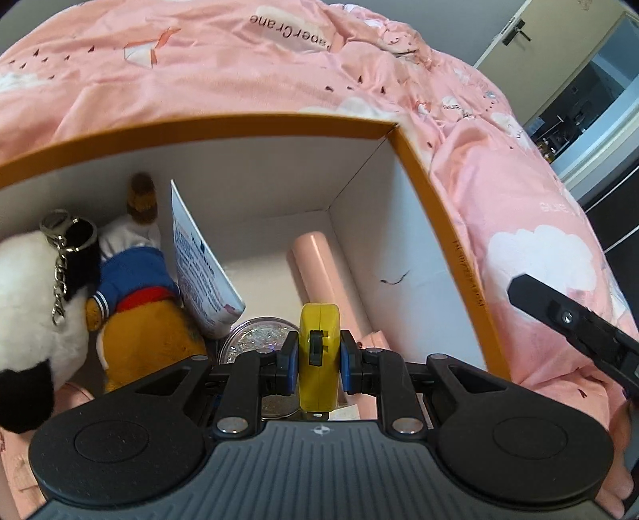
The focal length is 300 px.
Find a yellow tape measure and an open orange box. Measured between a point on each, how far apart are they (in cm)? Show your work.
Yellow tape measure: at (320, 352), depth ≈ 12.8 cm
Open orange box: at (248, 126), depth ≈ 13.4 cm
Difference in the image plane ≈ 11.4 cm
Depth difference = 13.4 - 12.8 = 0.6 cm
Straight-line distance = sqrt(difference in the image plane^2 + depth difference^2) = sqrt(11.4^2 + 0.6^2) = 11.4 cm
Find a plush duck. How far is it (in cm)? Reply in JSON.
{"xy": [136, 288], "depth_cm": 13.5}
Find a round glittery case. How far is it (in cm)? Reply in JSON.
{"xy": [260, 340], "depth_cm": 19.9}
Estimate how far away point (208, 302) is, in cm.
12.3
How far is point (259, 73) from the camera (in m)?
0.274
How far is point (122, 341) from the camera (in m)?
0.118
